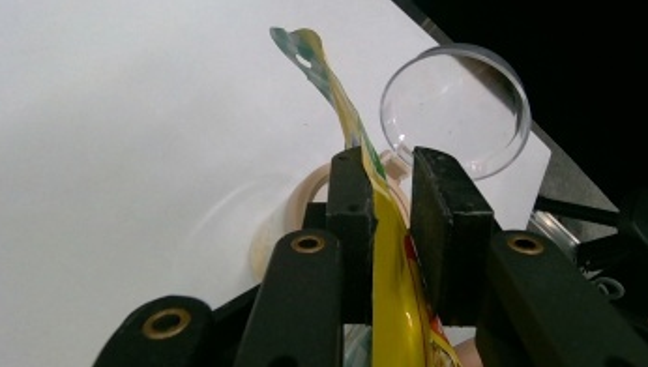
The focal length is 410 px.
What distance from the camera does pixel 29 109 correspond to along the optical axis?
274 millimetres

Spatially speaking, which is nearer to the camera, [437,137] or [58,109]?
[437,137]

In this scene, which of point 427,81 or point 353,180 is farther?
point 427,81

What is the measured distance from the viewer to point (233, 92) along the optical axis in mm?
338

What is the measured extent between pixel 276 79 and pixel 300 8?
95 millimetres

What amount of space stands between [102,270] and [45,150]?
86mm

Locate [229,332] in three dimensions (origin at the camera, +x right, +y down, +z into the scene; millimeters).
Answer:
(-16, 25, 70)

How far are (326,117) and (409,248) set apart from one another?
278mm

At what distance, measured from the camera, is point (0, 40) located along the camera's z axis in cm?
28.3

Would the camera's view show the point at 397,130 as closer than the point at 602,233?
Yes

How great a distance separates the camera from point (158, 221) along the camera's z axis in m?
0.28

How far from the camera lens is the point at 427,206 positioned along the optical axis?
90 millimetres

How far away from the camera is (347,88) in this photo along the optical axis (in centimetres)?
38.9

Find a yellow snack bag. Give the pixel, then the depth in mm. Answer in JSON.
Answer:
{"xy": [399, 326], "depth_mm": 85}

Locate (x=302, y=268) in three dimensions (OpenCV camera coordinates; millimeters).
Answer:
(-3, 14, 69)

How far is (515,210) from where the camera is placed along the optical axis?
1.372ft

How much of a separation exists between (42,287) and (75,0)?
211 millimetres

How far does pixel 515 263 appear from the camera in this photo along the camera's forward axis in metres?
0.07
